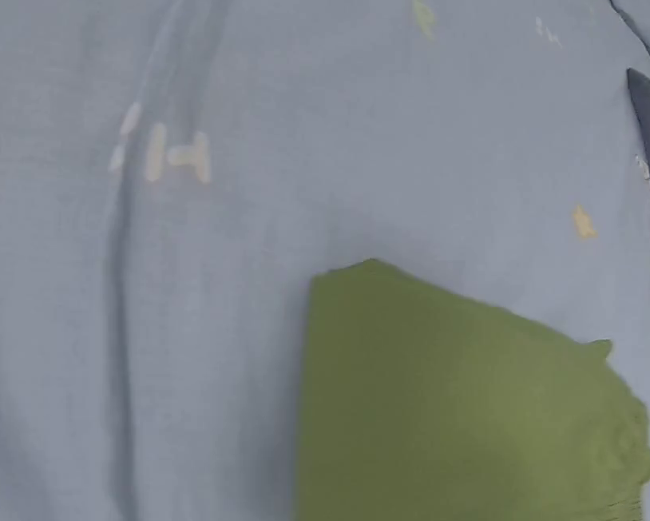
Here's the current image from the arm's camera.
the spot at pixel (511, 153) depth = 0.31 m
true distance the spot at pixel (511, 153) to the spot at pixel (426, 263) = 0.14 m
less depth (the spot at pixel (441, 189) vs the spot at pixel (156, 288)) = The spot at pixel (156, 288)
3D dist the spot at pixel (269, 451) to the spot at pixel (445, 329) = 0.10 m
the spot at pixel (426, 263) vs the spot at pixel (269, 451) nearer = The spot at pixel (269, 451)
the spot at pixel (445, 329) depth from viewpoint = 0.19 m
the spot at pixel (215, 204) depth from viewpoint = 0.20 m
the spot at pixel (215, 204) ↔ the spot at pixel (156, 288) distance = 0.05 m
